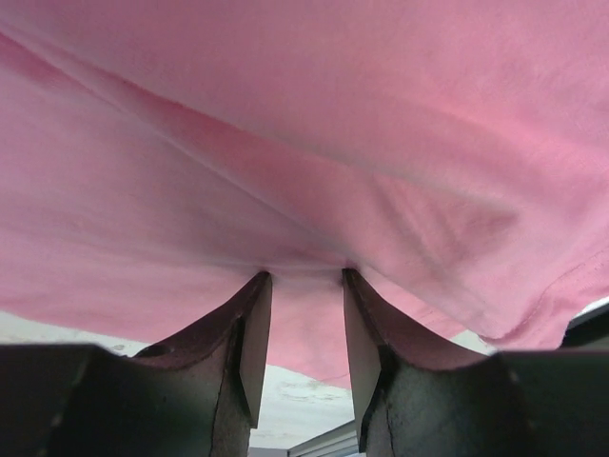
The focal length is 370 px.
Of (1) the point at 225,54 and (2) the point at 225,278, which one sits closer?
(1) the point at 225,54

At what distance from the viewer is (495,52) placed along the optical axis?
0.310 ft

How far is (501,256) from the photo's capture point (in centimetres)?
14.3

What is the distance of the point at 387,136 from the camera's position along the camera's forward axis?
0.355 ft

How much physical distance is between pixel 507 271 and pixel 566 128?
0.200ft

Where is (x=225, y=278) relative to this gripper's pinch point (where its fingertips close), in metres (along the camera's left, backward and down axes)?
(0.034, -0.006, 0.002)

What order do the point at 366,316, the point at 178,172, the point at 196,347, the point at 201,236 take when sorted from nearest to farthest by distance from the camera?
1. the point at 196,347
2. the point at 366,316
3. the point at 178,172
4. the point at 201,236

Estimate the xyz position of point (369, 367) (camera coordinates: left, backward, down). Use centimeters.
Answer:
(-1.3, -8.1, 3.0)

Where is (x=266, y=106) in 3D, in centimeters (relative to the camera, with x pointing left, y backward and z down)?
(1.2, -10.1, -3.3)

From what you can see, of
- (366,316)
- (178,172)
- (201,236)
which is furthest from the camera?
(201,236)

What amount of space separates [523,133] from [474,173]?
0.060 ft

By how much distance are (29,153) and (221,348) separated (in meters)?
0.087

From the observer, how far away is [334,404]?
0.326 meters

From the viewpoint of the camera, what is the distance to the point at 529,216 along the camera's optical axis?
12.8cm

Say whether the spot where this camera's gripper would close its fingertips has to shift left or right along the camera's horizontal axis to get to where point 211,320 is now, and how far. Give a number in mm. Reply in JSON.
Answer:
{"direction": "left", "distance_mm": 23}

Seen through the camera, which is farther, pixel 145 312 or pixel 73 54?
pixel 145 312

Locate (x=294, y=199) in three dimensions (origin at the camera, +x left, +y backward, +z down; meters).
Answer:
(0.005, -0.123, -0.010)

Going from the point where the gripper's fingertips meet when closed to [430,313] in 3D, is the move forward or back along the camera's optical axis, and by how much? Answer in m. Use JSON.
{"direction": "forward", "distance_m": 0.027}

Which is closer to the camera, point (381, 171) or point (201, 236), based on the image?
point (381, 171)

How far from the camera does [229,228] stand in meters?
0.135

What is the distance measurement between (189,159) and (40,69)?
0.136ft

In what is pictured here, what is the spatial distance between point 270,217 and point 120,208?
2.02 inches

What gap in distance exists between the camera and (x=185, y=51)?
90 millimetres

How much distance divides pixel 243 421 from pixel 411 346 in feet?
0.138

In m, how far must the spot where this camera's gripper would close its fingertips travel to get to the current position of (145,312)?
0.081

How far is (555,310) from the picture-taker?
17.4 cm

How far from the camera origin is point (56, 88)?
0.096m
